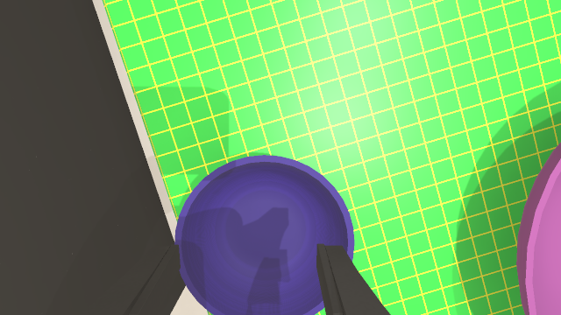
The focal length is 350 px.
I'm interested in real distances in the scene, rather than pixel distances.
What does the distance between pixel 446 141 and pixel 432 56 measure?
0.045 m

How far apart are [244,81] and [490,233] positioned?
6.13 inches

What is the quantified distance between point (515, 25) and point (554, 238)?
0.377 ft

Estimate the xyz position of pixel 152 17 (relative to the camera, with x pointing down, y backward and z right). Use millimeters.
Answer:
(-71, -175, -65)

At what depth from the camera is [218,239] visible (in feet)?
0.589

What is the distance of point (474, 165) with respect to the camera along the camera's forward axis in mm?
186

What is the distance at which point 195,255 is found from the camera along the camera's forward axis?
0.167 meters

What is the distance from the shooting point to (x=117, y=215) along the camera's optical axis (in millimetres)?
682

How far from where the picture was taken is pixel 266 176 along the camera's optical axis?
0.570 ft

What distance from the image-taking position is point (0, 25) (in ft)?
1.681

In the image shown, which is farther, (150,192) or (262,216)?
(150,192)

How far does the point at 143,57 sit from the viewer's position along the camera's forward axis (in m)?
0.177

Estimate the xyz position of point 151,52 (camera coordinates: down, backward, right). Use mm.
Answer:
(-54, -177, -66)

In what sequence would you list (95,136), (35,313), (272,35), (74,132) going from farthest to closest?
(95,136)
(74,132)
(35,313)
(272,35)

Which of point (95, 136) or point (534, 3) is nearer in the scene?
point (534, 3)

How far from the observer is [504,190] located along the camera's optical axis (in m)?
0.188

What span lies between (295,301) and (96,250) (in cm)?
52.4

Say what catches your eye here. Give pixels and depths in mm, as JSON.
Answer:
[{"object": "bowl", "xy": [259, 236], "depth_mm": 182}]
